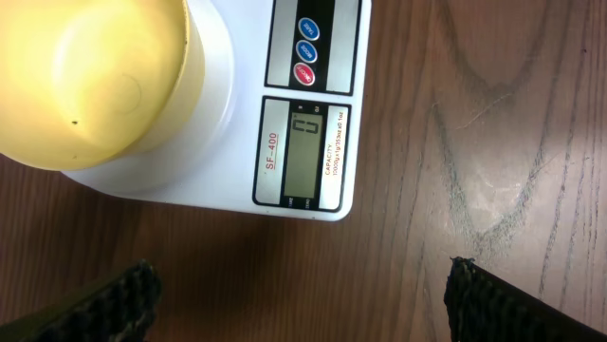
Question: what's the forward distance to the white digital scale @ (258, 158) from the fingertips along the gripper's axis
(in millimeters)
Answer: Approx. 105 millimeters

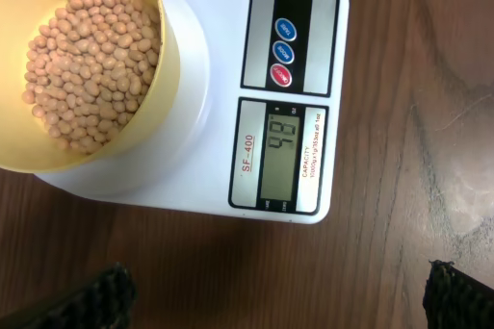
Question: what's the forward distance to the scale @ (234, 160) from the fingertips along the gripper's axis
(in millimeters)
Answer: Approx. 108 millimeters

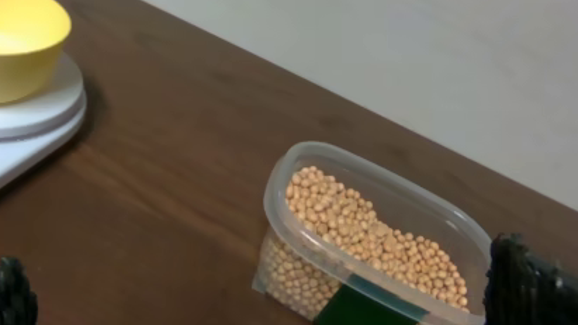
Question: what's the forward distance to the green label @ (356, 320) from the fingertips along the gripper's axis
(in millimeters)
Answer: Approx. 127 millimeters

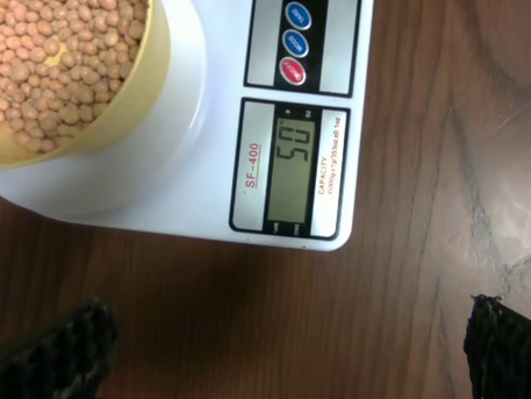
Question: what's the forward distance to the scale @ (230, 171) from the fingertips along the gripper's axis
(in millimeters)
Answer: Approx. 108 millimeters

